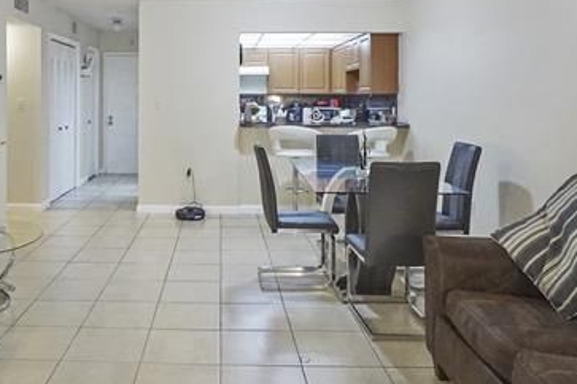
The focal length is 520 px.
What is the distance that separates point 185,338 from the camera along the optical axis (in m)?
3.00

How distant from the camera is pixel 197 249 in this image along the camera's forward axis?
15.3 ft

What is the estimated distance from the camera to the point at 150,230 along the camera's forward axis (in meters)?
5.22

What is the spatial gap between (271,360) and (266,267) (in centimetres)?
149

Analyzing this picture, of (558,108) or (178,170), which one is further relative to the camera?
(178,170)

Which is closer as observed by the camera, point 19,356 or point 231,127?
point 19,356

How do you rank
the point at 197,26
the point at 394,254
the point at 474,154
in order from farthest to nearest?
the point at 197,26, the point at 474,154, the point at 394,254

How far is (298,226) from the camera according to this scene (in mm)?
3727

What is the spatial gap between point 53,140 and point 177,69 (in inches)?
75.0

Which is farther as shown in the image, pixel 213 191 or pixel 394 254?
pixel 213 191

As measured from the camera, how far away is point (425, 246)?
109 inches

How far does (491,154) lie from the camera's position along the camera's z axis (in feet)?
13.6

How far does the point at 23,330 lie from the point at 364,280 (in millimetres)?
2122

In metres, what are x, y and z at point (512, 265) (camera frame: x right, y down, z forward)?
(1.00, 0.31, 2.68)

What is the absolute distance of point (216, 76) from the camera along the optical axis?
5.70 m

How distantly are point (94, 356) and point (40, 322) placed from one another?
0.56 m

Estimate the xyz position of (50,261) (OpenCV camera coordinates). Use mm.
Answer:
(-1960, 556, 4134)

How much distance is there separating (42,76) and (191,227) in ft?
8.03

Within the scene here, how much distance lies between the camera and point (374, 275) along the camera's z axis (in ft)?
11.9

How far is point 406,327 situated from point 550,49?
6.17 feet

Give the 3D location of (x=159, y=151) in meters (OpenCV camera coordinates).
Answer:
(-1.50, -0.47, 5.80)

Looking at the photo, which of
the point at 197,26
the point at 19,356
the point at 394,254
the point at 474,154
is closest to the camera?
the point at 19,356

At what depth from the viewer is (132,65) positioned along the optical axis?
8117 millimetres
